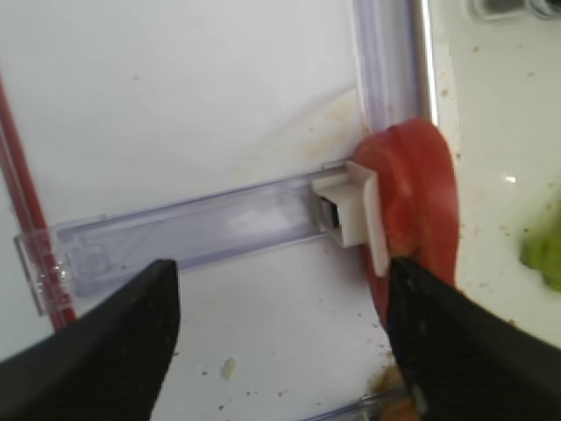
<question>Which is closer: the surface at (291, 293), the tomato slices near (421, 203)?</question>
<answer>the tomato slices near (421, 203)</answer>
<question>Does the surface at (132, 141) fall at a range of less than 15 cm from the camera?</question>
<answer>no</answer>
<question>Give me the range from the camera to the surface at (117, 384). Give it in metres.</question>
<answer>~0.079 m</answer>
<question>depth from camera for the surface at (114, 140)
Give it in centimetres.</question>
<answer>~19.4 cm</answer>
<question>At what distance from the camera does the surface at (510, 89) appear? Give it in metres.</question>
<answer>~0.217 m</answer>
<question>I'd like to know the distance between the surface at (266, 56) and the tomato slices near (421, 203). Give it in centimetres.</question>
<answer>~9.6 cm</answer>
